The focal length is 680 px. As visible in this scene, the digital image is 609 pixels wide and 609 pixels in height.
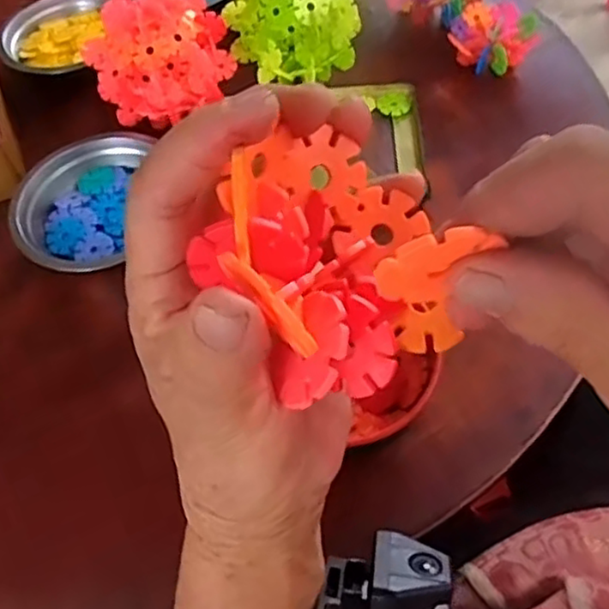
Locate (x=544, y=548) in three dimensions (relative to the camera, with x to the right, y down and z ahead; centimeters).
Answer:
(14.1, 14.3, 40.5)

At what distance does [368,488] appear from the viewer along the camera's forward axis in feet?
1.461

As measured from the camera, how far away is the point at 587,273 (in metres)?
0.155

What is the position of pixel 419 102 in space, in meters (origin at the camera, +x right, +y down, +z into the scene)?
(0.105, -0.185, 0.609)

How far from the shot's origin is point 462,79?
630 mm

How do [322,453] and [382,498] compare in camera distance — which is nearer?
[322,453]

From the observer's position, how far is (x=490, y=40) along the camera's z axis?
630mm

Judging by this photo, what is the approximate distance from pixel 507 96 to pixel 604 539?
1.316 ft

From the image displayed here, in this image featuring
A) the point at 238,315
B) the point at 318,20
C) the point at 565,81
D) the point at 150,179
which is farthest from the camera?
the point at 565,81

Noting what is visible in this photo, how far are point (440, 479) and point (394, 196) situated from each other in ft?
0.879

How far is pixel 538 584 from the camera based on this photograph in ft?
1.261

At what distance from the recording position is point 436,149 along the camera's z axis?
1.903 ft

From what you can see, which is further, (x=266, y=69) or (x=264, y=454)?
(x=266, y=69)

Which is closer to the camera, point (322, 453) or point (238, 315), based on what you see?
point (238, 315)

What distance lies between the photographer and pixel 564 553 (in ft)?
1.299

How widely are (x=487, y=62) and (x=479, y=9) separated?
0.058 meters

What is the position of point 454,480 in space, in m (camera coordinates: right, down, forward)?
(0.095, 0.111, 0.435)

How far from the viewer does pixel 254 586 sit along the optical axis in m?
0.220

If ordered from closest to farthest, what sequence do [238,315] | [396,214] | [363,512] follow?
[238,315], [396,214], [363,512]

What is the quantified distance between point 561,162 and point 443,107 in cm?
49.9

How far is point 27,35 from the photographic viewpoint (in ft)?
2.256

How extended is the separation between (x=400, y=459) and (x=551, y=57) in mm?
429

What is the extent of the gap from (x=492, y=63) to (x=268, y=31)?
0.216m
